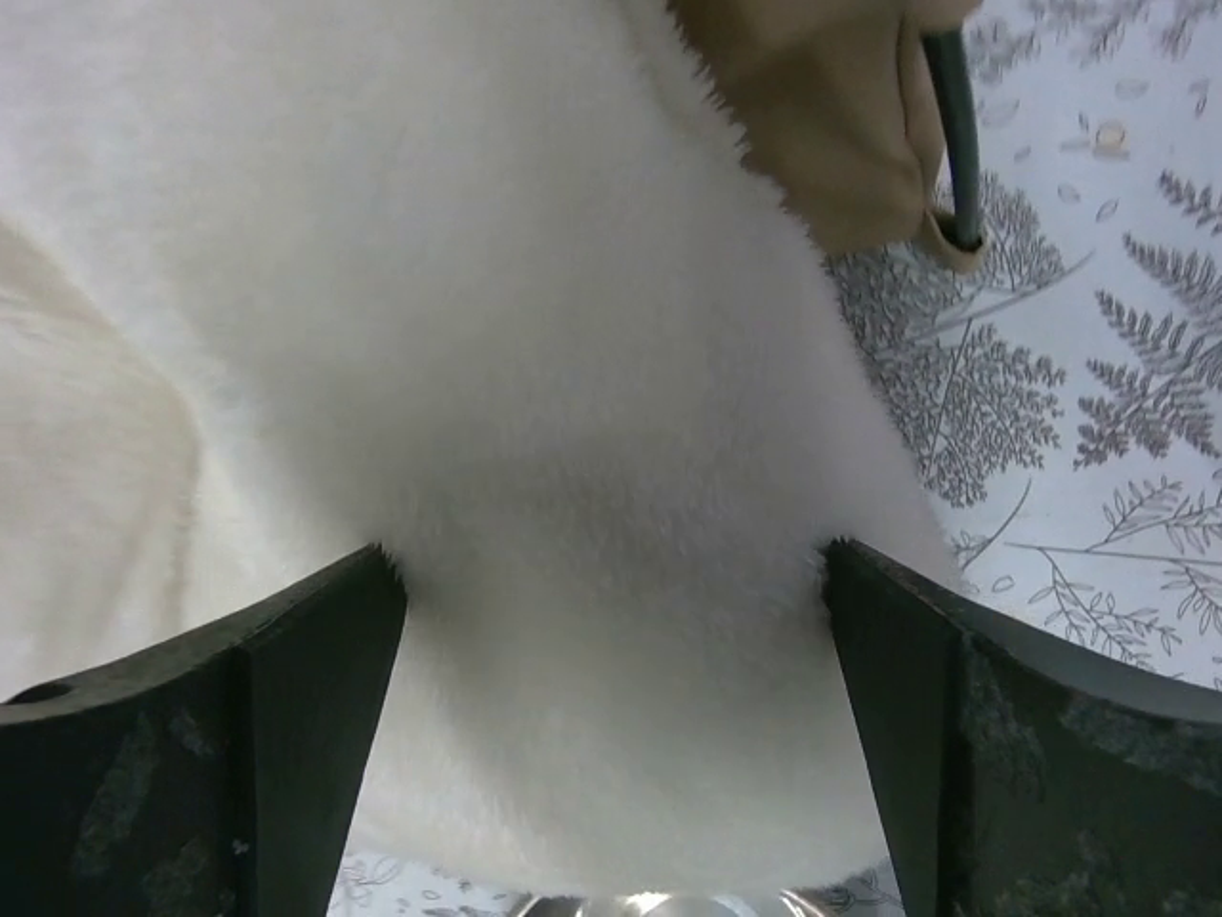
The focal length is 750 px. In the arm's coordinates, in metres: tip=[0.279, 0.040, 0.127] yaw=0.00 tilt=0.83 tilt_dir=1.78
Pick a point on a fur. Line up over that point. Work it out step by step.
Fur: at (468, 297)
Where the gripper would land: (609, 564)
Offset right in the image ≈ -0.023 m
Offset up in the image ≈ 0.051 m
Image right, in the arm's axes = (cos(yaw), sin(yaw)) = (cos(0.00), sin(0.00)) = (1.000, 0.000)
Image up, in the arm's axes = (-sin(yaw), cos(yaw)) = (0.000, 1.000)
Move = offset right * image right + offset up * image up = -0.023 * (1.000, 0.000) + 0.051 * (0.000, 1.000) = (-0.023, 0.051) m
Goal = tip + move = (0.279, 0.040) + (-0.023, 0.051) = (0.256, 0.091) m
Distance to move = sqrt((-0.023)^2 + 0.051^2) = 0.056 m
Lined up before moving (within 0.02 m)? 0.056 >= 0.02, so no
